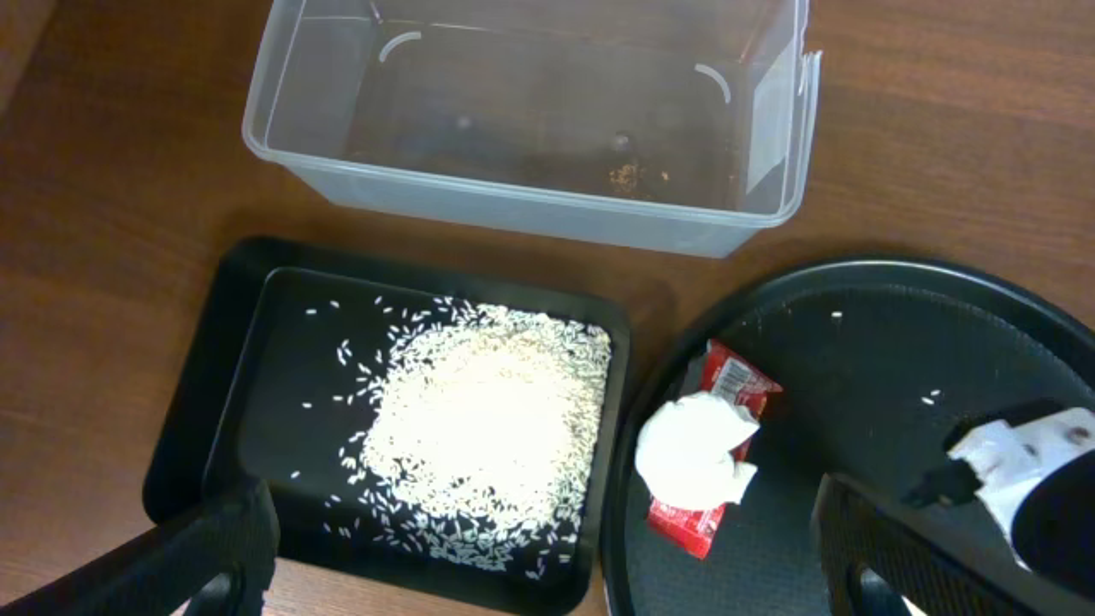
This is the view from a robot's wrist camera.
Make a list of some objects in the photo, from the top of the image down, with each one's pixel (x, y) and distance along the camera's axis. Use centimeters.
clear plastic container: [668, 125]; 41.4 cm
black round tray: [878, 361]; 36.8 cm
red wrapper: [722, 372]; 35.1 cm
black rectangular tray: [252, 399]; 37.7 cm
crumpled white tissue: [683, 457]; 32.5 cm

